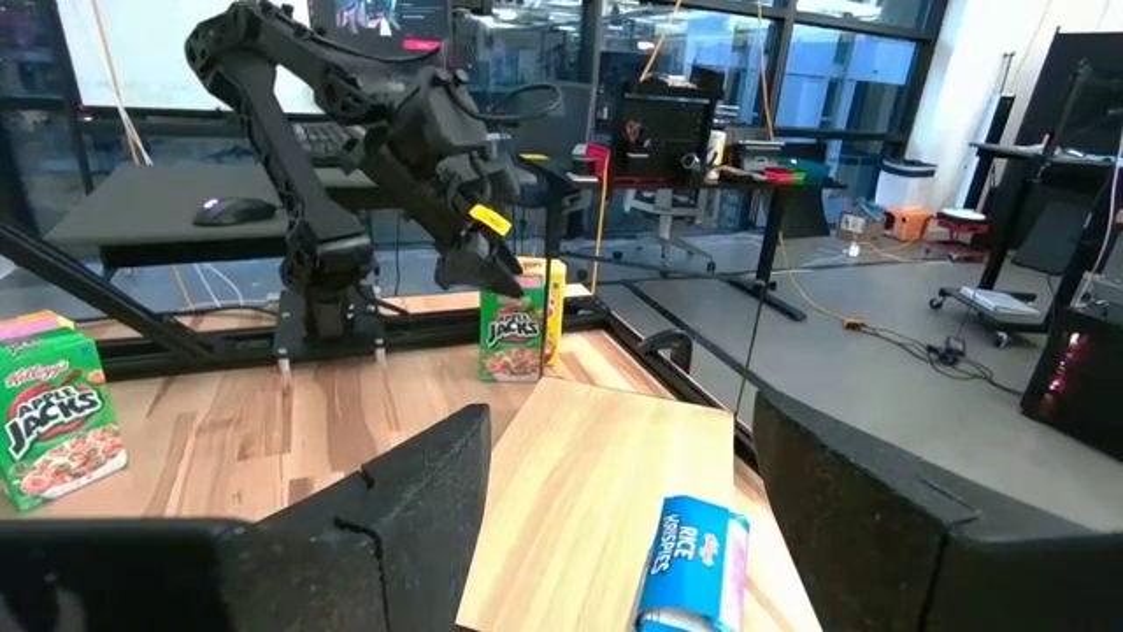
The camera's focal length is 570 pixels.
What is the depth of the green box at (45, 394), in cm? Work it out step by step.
Real size ≈ 12.9 cm
Edges: (31, 336), (69, 491)
Apparent size = √((69 − 31)² + (491 − 336)²) = 160 px
Depth = focal length × real size / apparent size = 570 × 12.9 / 160 = 46.0 cm
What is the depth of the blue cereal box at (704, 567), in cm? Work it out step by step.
Real size ≈ 3.7 cm
Edges: (647, 562), (747, 572)
Apparent size = √((747 − 647)² + (572 − 562)²) = 100 px
Depth = focal length × real size / apparent size = 570 × 3.7 / 100 = 21.1 cm
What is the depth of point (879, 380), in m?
2.687
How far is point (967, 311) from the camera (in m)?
3.635
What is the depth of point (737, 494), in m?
0.512
